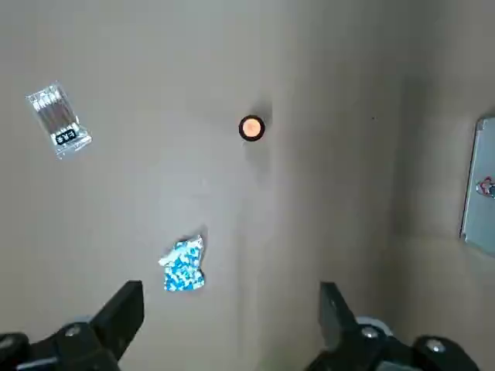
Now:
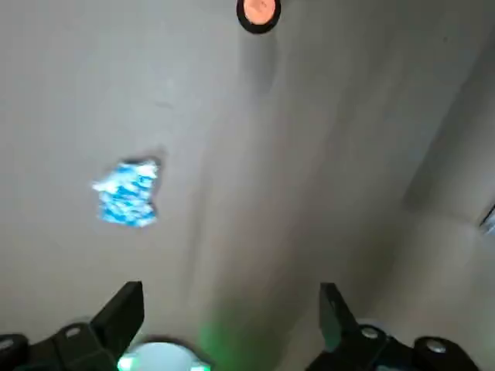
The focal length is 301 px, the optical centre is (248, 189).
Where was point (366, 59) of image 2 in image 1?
[327, 140]
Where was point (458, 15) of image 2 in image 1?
[374, 104]
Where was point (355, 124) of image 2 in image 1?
[333, 182]
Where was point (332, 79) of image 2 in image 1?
[308, 156]
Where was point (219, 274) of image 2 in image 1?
[261, 323]
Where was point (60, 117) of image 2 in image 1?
[134, 217]
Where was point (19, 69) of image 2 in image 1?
[110, 192]
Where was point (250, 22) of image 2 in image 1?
[247, 136]
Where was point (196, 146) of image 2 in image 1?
[227, 220]
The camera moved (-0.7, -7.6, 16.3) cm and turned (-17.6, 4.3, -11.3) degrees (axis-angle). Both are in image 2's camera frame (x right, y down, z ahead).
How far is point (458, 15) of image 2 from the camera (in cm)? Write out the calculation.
In image 1: (374, 104)
Lens distortion: small
Without the rotation = (374, 104) rotated by (17.6, -4.3, 11.3) degrees = (388, 25)
Shift in x = 388 - 458 = -70 px
Pixels from centre = 388 - 248 = 140 px
Depth = (focal length * move right - pixels from centre * move ahead) / shift = (301 * (-0.7) - 140 * 16.3) / (-70) = (-210.7 - 2282) / (-70) = -2492.7 / (-70) = 35.6 cm
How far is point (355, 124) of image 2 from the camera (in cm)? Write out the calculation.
In image 1: (333, 182)
Lens distortion: small
Without the rotation = (333, 182) rotated by (17.6, -4.3, 11.3) degrees = (321, 103)
Shift in x = 321 - 355 = -34 px
Pixels from centre = 321 - 248 = 73 px
Depth = (focal length * move right - pixels from centre * move ahead) / shift = (301 * (-0.7) - 73 * 16.3) / (-34) = (-210.7 - 1189.9) / (-34) = -1400.6 / (-34) = 41.2 cm
